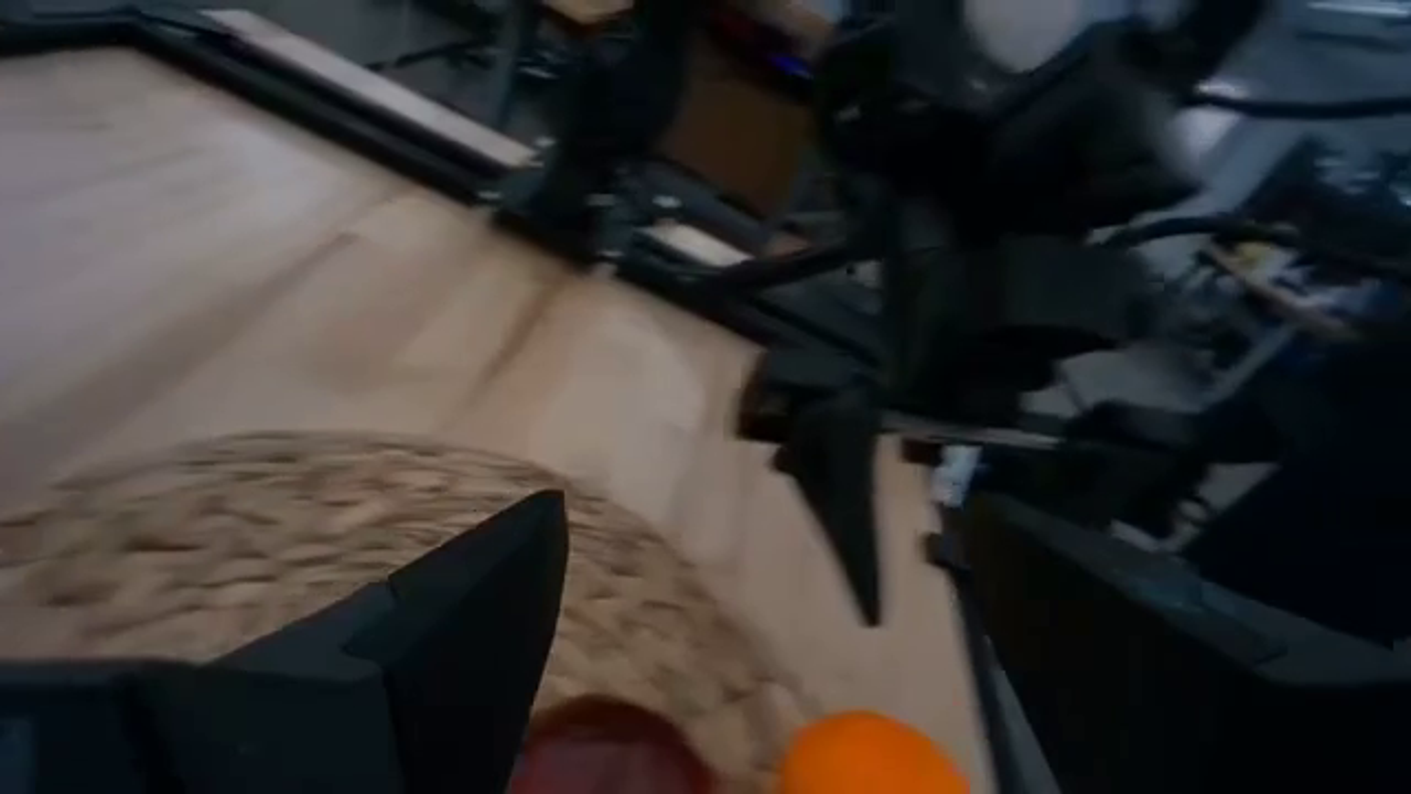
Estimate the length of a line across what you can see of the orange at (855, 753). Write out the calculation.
Physical size ≈ 5.6 cm
Endpoints: (788, 753), (942, 753)
Apparent size = 942 − 788 = 154 px
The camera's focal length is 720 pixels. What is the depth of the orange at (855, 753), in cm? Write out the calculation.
Depth = focal length × physical size ÷ apparent size = 720 × 5.6 ÷ 154 = 26.2 cm
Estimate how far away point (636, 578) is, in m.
0.352
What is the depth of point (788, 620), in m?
0.391
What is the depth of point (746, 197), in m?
2.379
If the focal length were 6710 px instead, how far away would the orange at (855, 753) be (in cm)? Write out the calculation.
Depth = focal length × physical size ÷ apparent size = 6710 × 5.6 ÷ 154 = 244.0 cm
